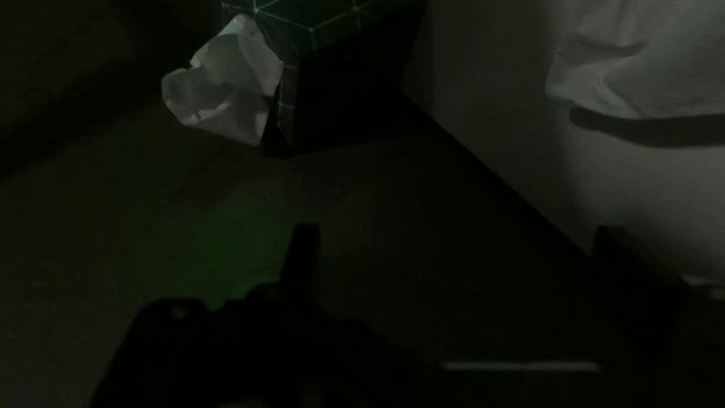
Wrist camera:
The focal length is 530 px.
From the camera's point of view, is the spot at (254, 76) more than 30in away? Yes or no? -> No
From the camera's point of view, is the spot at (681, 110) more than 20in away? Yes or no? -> No
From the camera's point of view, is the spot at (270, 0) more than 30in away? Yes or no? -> No
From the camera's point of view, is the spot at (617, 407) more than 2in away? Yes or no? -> Yes
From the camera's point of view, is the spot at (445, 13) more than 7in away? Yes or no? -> Yes
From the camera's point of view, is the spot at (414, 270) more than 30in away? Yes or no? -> No
